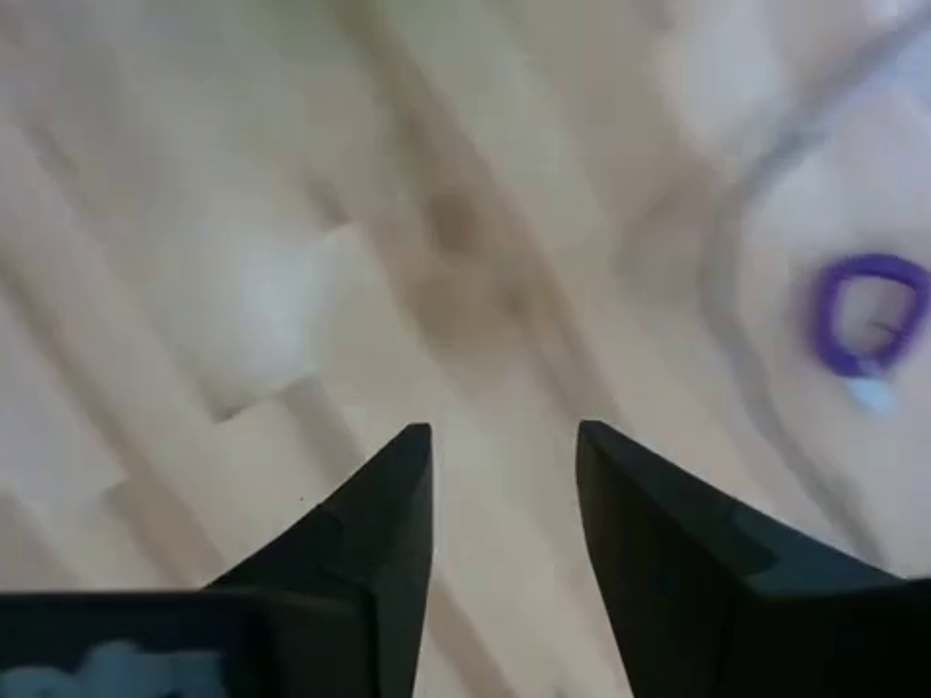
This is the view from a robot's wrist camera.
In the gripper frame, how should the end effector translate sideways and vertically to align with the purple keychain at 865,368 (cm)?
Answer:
16.2 cm right, 4.6 cm down
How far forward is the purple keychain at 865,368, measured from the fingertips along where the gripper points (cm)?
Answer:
15.2 cm
